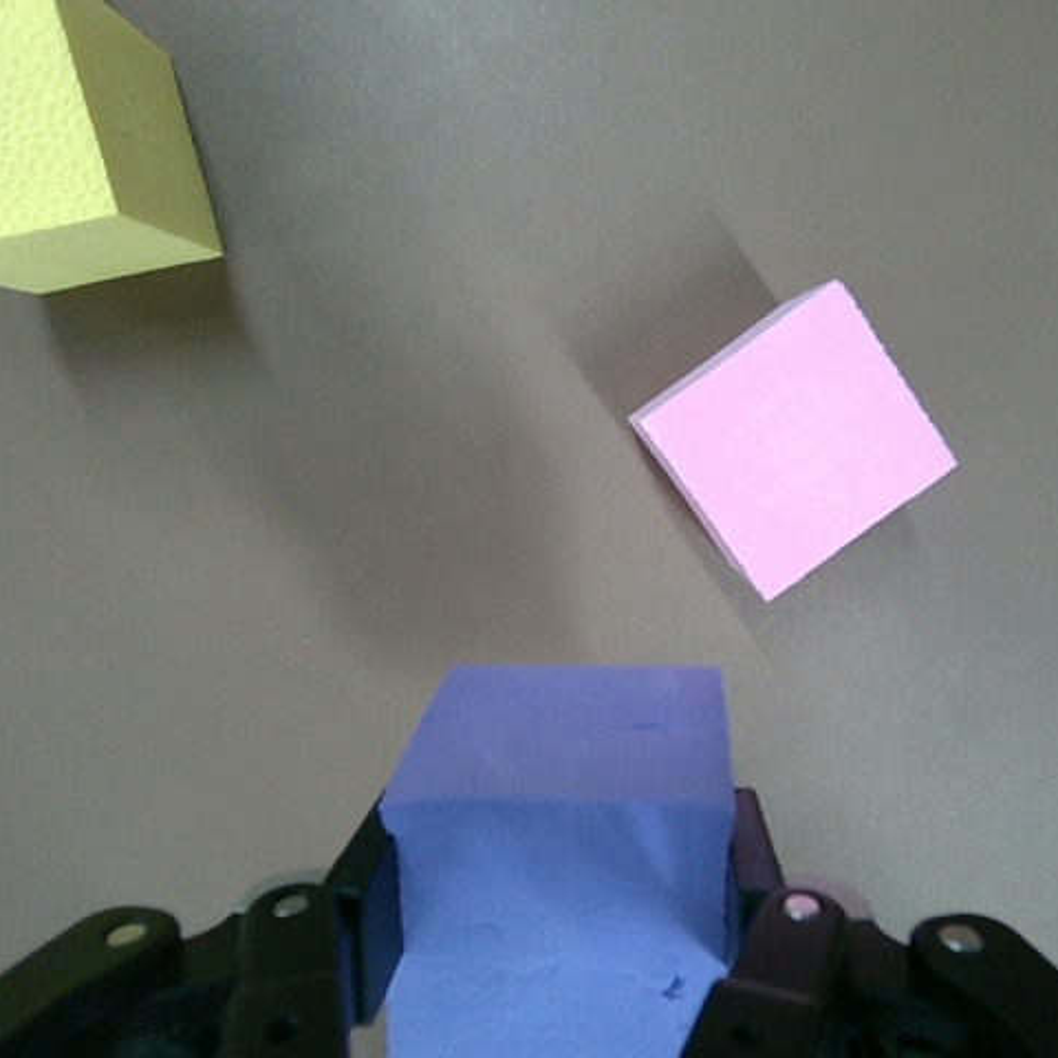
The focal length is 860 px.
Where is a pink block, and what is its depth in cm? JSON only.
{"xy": [799, 439], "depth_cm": 22.4}
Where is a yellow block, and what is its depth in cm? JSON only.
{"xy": [54, 166], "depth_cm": 20.5}
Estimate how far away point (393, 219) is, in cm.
26.8
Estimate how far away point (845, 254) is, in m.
0.274
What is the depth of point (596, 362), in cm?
27.6
